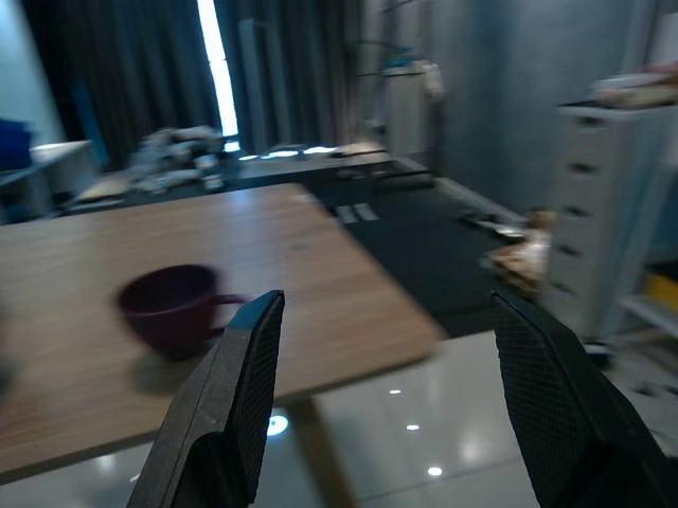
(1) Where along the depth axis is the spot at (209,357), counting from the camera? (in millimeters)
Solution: 78 mm.
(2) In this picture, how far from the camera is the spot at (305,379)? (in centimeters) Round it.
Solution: 38 cm.
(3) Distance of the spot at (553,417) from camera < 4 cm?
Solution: No.
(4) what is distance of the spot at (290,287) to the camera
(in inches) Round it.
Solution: 21 in.
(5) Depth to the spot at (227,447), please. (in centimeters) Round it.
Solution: 7 cm.
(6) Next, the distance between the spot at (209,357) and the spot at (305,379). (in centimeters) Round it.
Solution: 32 cm.
